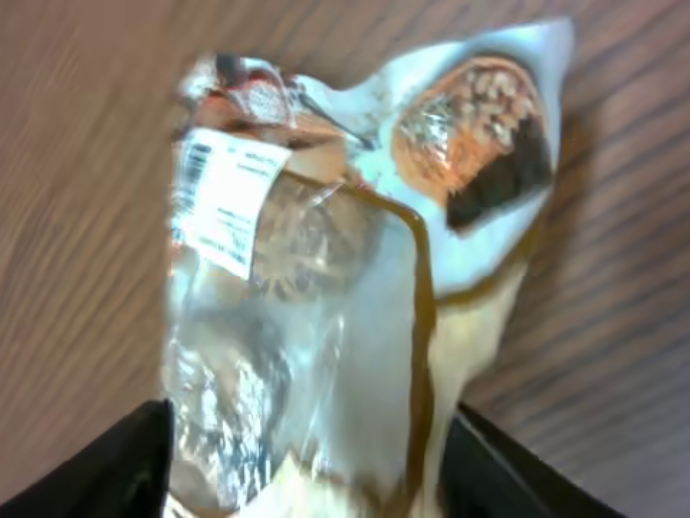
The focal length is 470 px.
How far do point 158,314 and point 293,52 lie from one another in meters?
0.126

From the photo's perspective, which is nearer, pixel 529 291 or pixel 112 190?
pixel 529 291

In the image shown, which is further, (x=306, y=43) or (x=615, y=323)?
(x=306, y=43)

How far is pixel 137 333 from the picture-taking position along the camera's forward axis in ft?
0.695

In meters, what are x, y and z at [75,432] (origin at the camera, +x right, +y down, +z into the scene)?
(-0.147, 0.094, 0.241)

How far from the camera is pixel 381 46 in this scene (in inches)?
5.94

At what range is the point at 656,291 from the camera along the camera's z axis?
13.2cm

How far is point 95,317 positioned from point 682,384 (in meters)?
0.233

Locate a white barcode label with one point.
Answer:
[226,202]

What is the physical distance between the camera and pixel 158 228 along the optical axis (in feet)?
0.650

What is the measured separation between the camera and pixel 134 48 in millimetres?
190

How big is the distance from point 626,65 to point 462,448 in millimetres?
108

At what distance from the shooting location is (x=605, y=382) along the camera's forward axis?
0.459 ft

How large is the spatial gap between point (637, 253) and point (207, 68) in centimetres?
15.7

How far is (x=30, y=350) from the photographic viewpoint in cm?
24.7

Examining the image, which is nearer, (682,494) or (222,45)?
(682,494)

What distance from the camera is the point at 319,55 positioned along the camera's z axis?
0.159 m

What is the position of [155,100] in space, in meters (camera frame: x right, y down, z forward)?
(-0.080, -0.067, 0.190)
